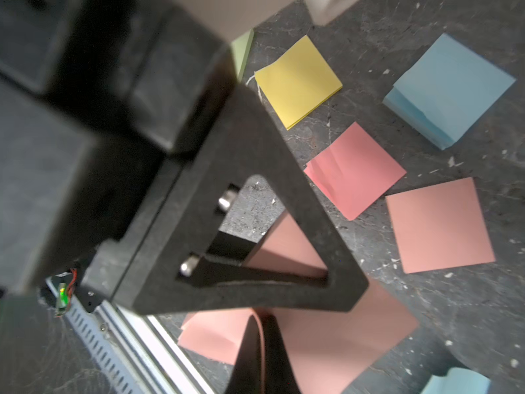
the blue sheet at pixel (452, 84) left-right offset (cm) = 18.1 to the right
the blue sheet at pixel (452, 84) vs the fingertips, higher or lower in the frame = higher
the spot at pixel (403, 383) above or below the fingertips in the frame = below
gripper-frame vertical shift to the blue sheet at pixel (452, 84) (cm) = 8.4 up
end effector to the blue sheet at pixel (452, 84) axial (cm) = 17.9
